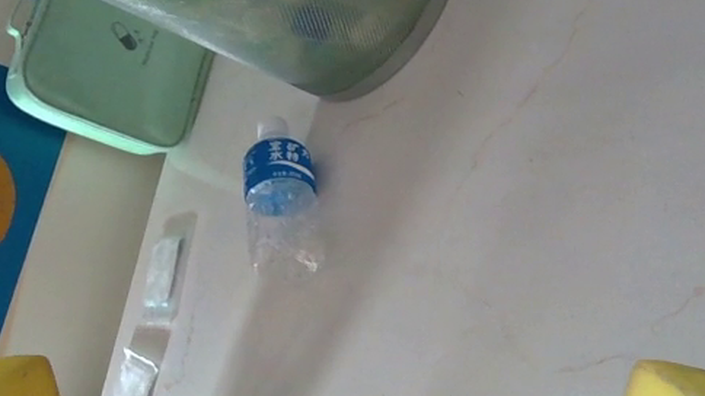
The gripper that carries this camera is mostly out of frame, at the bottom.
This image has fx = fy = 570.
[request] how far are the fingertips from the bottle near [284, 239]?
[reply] 38.3cm
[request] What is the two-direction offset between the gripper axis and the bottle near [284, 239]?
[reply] left 4.4cm, down 18.4cm
